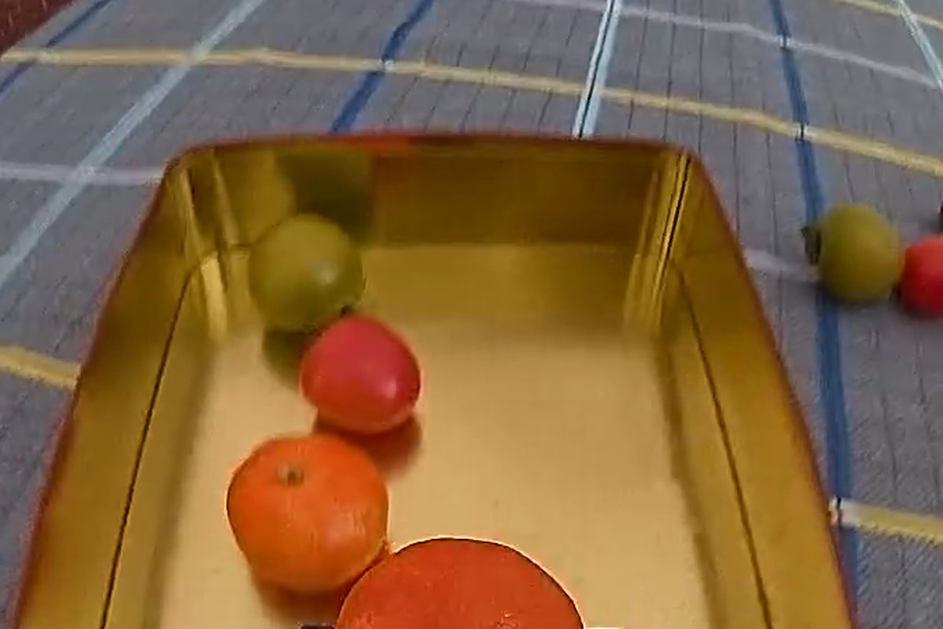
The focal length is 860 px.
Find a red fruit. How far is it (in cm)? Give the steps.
Pixel: (354, 375)
Edge pixels: (319, 337), (403, 421)
Size in pixels = √((403 - 319)² + (421 - 337)²) = 119 px
Physical size ≈ 3.4 cm
Distance from the camera = focal length × physical size / size in pixels = 860 × 3.4 / 119 = 24.6 cm
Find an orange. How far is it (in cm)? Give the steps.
Pixel: (309, 500)
Edge pixels: (228, 513), (386, 513)
Size in pixels = 386 - 228 = 158 px
Physical size ≈ 3.9 cm
Distance from the camera = focal length × physical size / size in pixels = 860 × 3.9 / 158 = 21.2 cm
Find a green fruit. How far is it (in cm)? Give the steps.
Pixel: (309, 275)
Edge pixels: (253, 297), (356, 246)
Size in pixels = √((356 - 253)² + (297 - 246)²) = 115 px
Physical size ≈ 3.6 cm
Distance from the camera = focal length × physical size / size in pixels = 860 × 3.6 / 115 = 26.9 cm
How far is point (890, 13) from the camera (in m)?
0.49
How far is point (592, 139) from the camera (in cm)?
26.8
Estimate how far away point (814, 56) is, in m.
0.43
